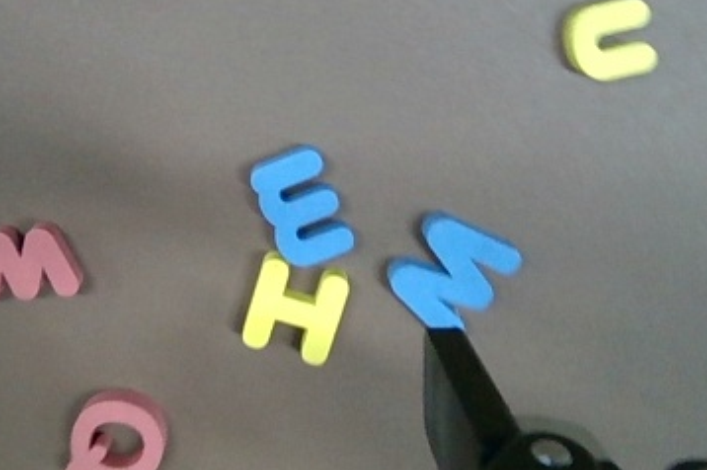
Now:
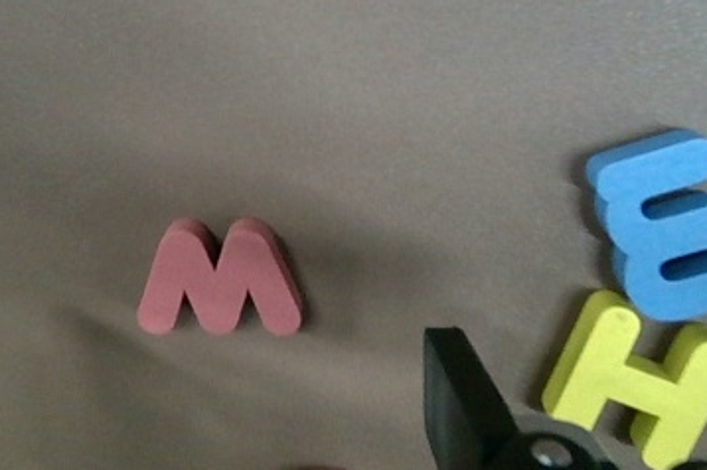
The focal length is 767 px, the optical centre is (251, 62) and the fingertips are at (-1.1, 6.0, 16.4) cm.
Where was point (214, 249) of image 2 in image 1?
[20, 243]
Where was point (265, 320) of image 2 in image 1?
[56, 288]
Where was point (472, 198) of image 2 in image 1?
[183, 197]
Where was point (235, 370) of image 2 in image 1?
[42, 324]
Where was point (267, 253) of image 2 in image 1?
[54, 243]
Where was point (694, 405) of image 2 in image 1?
[327, 318]
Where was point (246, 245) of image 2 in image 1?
[40, 239]
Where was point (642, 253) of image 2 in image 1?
[284, 224]
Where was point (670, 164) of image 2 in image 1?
[294, 167]
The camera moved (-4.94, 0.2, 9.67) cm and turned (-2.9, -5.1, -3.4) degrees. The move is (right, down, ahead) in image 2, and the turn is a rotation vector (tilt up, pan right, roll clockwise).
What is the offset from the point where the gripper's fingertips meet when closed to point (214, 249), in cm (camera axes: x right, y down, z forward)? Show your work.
In image 1: (20, 243)
Lens distortion: small
With the camera's turn undone = (20, 243) rotated by (2.9, 5.1, 3.4) degrees = (86, 187)
Parallax in x = 86 − 214 = -128 px
Pixels from centre = 86 − 251 = -165 px
Depth = (focal length × move right − pixels from centre × move ahead) / parallax = (767 × (-4.94) − (-165) × 9.67) / (-128) = (-3788.98 − (-1595.55)) / (-128) = -2193.43 / (-128) = 17.1 cm
Right of the camera = (x − centre x) × depth / focal length = (214 − 251) × 17.1 / 767 = -0.8 cm
Down from the camera = (y − centre y) × depth / focal length = (249 − 62) × 17.1 / 767 = 4.2 cm
Offset = (right, down, depth) − fingertips = (-0.8, 4.2, 17.1) − (-1.1, 6.0, 16.4) = (0.3, -1.8, 0.7) cm
Would closing now pinch that exact spot? maybe
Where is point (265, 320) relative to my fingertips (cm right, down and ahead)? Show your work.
In image 1: (56, 288)
Lens distortion: small
With the camera's turn undone = (56, 288) rotated by (2.9, 5.1, 3.4) degrees = (118, 233)
Parallax in x = 118 − 265 = -147 px
Pixels from centre = 118 − 251 = -133 px
Depth = (focal length × move right − pixels from centre × move ahead) / parallax = (767 × (-4.94) − (-133) × 9.67) / (-147) = (-3788.98 − (-1286.11)) / (-147) = -2502.87 / (-147) = 17.0 cm
Right of the camera = (x − centre x) × depth / focal length = (265 − 251) × 17.0 / 767 = 0.3 cm
Down from the camera = (y − centre y) × depth / focal length = (320 − 62) × 17.0 / 767 = 5.7 cm
Offset = (right, down, depth) − fingertips = (0.3, 5.7, 17.0) − (-1.1, 6.0, 16.4) = (1.4, -0.3, 0.6) cm
Would closing now pinch that exact spot? maybe
